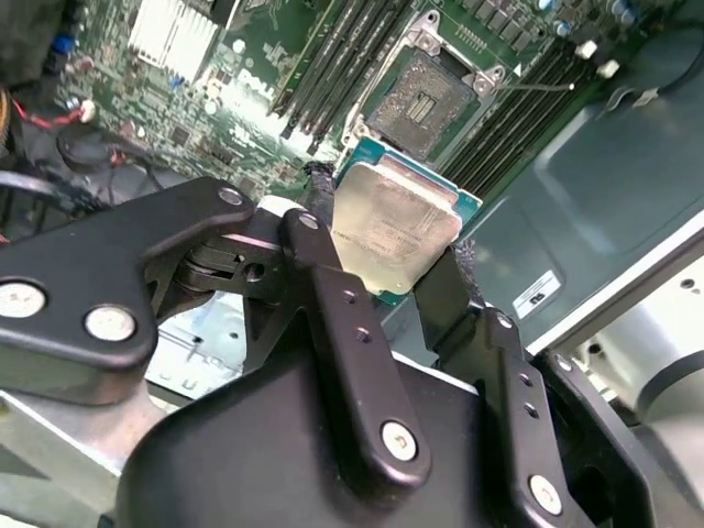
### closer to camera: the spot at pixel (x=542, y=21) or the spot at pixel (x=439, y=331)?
the spot at pixel (x=439, y=331)

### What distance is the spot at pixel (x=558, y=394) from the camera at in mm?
105 mm

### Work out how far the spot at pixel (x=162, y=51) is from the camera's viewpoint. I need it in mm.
277 mm

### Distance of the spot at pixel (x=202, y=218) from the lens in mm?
91 mm

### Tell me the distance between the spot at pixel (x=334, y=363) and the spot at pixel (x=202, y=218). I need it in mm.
43 mm

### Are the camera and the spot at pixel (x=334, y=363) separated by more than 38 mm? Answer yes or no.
yes

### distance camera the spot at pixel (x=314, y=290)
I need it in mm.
85 mm

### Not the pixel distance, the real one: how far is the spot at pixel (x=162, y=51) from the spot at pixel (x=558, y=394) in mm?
294 mm

